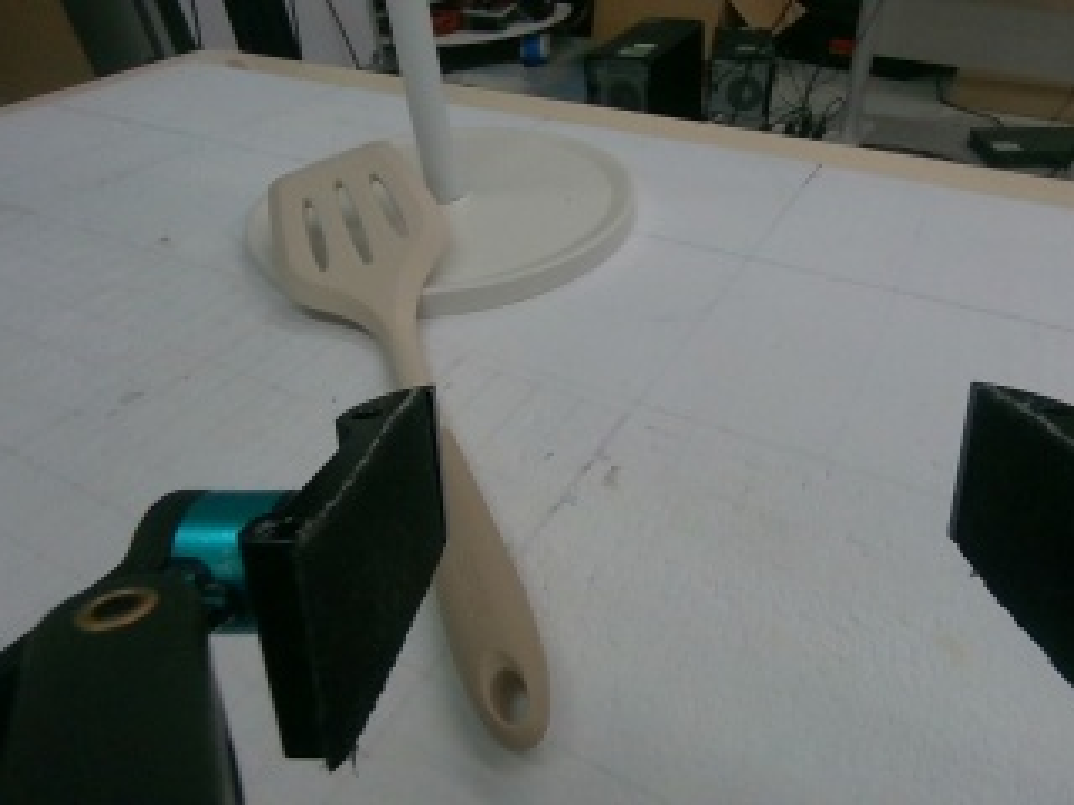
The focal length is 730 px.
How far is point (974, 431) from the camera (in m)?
0.096
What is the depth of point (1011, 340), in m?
0.308
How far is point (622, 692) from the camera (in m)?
0.192
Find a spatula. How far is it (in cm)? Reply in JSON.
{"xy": [354, 212], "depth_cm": 34.9}
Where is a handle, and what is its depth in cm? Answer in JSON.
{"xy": [491, 635], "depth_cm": 18.9}
